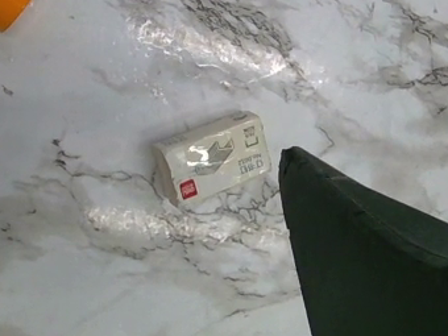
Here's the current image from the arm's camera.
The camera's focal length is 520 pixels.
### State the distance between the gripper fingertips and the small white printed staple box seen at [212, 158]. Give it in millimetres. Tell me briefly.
Close to 112 millimetres.

